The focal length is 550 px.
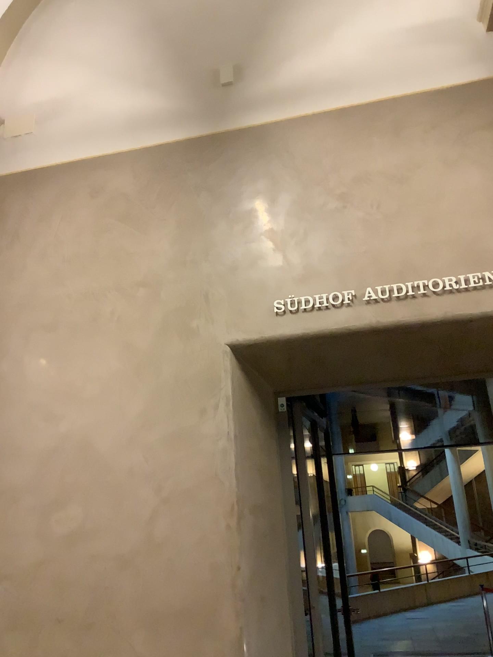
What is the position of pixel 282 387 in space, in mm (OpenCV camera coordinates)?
(239, 426, 3525)

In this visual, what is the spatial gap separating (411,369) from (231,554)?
150 cm

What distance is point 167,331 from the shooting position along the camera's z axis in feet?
10.8

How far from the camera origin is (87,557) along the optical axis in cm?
294

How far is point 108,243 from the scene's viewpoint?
11.7 ft

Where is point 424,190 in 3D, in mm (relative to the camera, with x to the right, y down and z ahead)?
(1042, -770, 3195)

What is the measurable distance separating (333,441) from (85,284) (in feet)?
8.62

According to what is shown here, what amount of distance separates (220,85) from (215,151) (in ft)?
1.76

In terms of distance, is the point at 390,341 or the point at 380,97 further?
the point at 380,97

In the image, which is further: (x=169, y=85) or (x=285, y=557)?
(x=169, y=85)

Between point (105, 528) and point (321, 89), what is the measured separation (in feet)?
9.83

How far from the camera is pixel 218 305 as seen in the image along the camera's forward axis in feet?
10.7

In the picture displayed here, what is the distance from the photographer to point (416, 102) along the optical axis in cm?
340

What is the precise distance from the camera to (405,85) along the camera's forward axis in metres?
3.45

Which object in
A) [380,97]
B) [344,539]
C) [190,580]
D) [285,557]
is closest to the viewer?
[190,580]

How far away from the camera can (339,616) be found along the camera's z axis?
4.43 metres

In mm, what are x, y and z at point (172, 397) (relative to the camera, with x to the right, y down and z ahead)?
(-420, 437, 3131)

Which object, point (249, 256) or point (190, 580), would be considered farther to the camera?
point (249, 256)

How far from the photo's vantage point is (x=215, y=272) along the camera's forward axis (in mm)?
3332

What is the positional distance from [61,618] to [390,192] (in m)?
2.98

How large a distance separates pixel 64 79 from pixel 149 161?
111 centimetres

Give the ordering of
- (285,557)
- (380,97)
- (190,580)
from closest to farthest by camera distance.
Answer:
(190,580) < (285,557) < (380,97)

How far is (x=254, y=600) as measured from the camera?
2.84m
